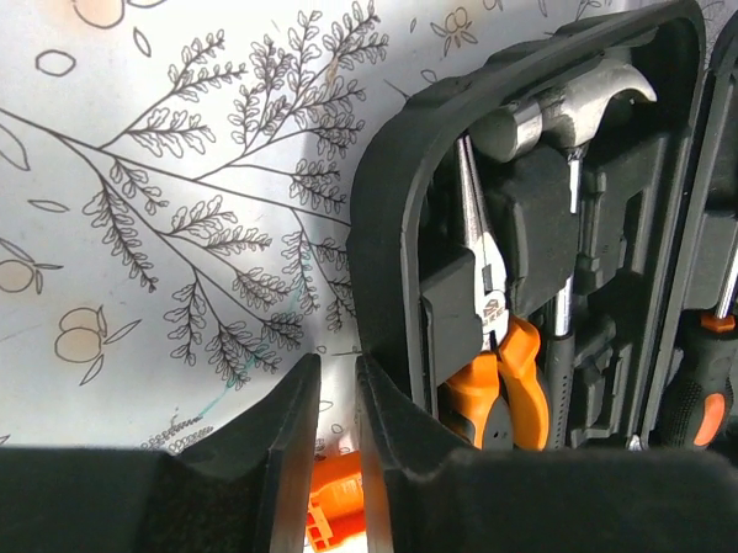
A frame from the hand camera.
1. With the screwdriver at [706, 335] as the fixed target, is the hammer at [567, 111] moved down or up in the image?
Down.
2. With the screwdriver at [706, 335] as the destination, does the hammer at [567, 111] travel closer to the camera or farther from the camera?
Farther.
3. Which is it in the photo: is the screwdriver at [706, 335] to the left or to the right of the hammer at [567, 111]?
Right.
